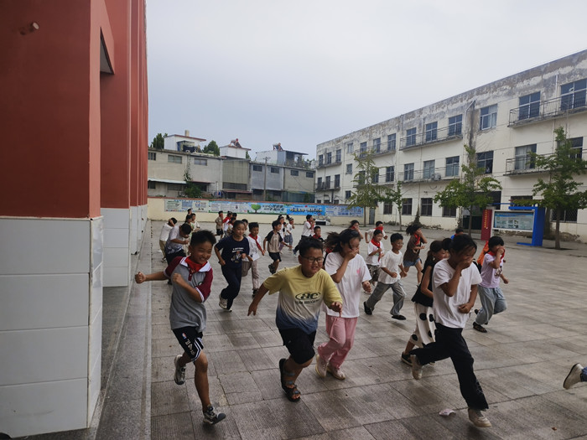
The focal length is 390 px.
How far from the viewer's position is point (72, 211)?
8.77ft

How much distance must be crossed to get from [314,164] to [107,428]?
180ft

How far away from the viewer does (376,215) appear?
1688 inches

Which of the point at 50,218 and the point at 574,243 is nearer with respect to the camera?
the point at 50,218

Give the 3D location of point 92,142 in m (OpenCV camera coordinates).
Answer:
(-1.46, -0.56, 2.80)

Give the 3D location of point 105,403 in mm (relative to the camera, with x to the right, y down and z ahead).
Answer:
(-1524, 1487, 3119)

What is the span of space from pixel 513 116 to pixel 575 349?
26990mm

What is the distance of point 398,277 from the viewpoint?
250 inches

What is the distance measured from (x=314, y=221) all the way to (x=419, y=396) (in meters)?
10.6

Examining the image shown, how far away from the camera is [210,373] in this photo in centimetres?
402

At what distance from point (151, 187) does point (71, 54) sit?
39.7m

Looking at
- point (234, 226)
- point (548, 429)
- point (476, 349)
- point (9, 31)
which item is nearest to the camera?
point (9, 31)

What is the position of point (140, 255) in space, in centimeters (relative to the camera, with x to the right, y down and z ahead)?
(-474, 109, 1194)

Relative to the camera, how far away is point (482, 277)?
5863 mm

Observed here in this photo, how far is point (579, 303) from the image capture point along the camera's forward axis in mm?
8055

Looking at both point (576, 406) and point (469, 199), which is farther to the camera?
point (469, 199)

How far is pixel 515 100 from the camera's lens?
27531 mm

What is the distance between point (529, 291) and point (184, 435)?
358 inches

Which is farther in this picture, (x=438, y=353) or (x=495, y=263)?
(x=495, y=263)

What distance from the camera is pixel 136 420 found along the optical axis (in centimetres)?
295

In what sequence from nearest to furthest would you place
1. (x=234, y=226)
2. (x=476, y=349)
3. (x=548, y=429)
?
(x=548, y=429) → (x=476, y=349) → (x=234, y=226)

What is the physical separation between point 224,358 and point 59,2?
3.66 m

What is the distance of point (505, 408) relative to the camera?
357 cm
